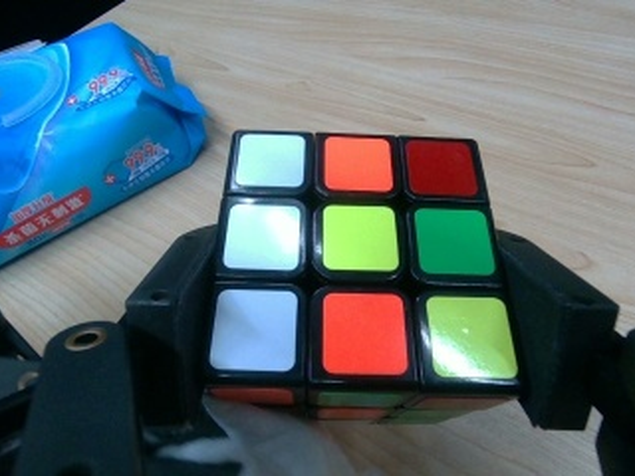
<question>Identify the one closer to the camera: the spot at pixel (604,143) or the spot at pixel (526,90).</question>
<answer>The spot at pixel (604,143)</answer>
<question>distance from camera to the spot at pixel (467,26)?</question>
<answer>336 millimetres</answer>
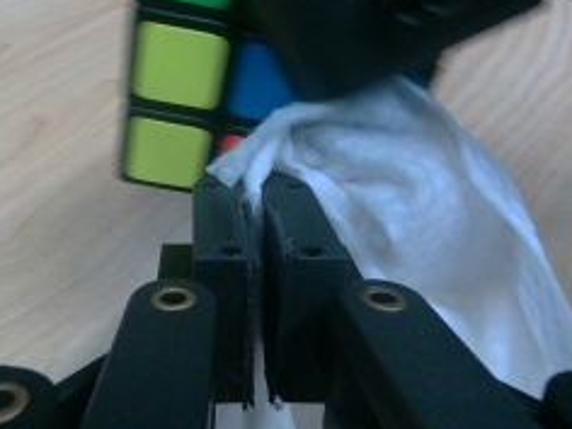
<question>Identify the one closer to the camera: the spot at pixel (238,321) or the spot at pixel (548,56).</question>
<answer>The spot at pixel (238,321)</answer>
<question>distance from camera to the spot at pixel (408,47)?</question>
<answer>128 millimetres</answer>
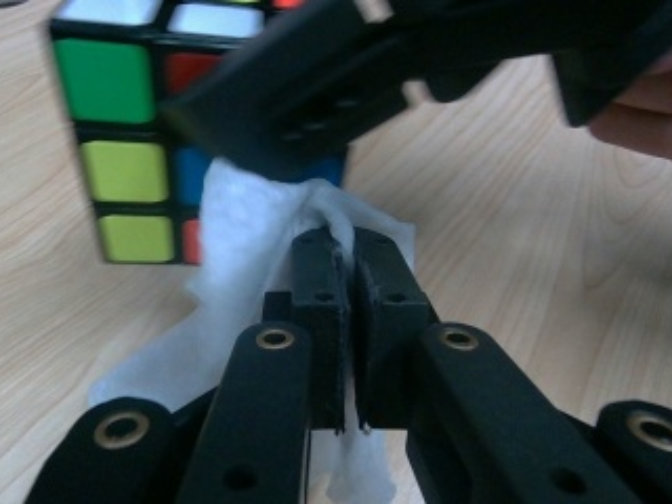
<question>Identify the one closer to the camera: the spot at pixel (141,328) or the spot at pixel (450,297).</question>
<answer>The spot at pixel (141,328)</answer>
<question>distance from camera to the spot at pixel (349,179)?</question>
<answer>213 millimetres</answer>
